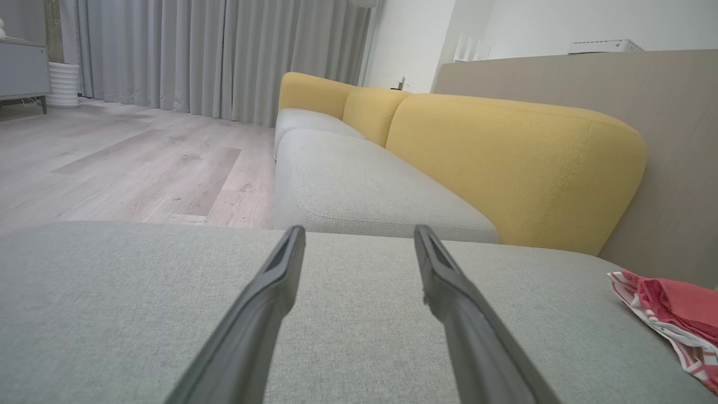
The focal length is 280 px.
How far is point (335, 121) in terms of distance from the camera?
209.0 centimetres

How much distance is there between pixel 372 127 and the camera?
1.828 meters

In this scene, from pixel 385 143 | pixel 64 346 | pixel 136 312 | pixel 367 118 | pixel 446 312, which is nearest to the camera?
pixel 446 312

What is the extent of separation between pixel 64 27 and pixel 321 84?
2.459 m

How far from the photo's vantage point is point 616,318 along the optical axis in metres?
0.340

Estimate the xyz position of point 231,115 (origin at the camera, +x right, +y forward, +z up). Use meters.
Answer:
(-1.516, 3.247, 1.180)

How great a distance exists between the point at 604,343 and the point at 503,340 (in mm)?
345

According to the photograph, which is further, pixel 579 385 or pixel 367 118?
pixel 367 118

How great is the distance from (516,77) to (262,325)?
1.445m

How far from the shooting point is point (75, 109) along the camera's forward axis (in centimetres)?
220.9

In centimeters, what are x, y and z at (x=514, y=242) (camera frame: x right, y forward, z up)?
(42.6, 74.2, -7.9)

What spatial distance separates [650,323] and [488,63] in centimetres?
137.3

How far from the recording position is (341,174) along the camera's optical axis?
0.750m

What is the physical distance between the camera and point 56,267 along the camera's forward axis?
0.242m

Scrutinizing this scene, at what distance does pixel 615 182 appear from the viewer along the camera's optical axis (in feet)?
2.156

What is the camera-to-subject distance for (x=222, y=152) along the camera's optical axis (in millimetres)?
1974

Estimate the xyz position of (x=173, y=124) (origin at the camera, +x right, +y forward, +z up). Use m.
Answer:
(-1.668, 2.422, 0.803)

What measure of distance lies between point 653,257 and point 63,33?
13.762 feet

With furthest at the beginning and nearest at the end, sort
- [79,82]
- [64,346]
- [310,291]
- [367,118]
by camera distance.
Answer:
[79,82] > [367,118] > [310,291] > [64,346]

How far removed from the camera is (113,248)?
0.939ft

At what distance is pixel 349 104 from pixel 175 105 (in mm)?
2071

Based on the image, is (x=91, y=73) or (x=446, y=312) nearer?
(x=446, y=312)
